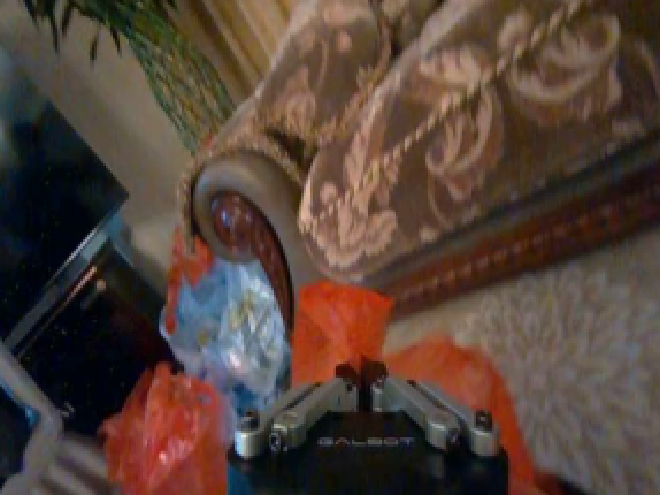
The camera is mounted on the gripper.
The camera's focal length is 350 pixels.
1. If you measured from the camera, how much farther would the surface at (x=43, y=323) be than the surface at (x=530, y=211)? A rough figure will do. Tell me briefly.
Something like 41 inches.
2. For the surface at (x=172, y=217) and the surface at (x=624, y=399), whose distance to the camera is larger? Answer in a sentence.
I think the surface at (x=172, y=217).
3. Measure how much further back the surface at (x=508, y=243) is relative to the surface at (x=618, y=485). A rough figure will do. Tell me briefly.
Roughly 9 inches farther from the camera.
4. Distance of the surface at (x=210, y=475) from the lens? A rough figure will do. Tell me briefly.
Somewhere near 42 inches.
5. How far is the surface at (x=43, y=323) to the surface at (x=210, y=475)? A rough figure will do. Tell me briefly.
Close to 50 inches.
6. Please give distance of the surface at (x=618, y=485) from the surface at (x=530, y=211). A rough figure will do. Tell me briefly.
Around 15 inches.
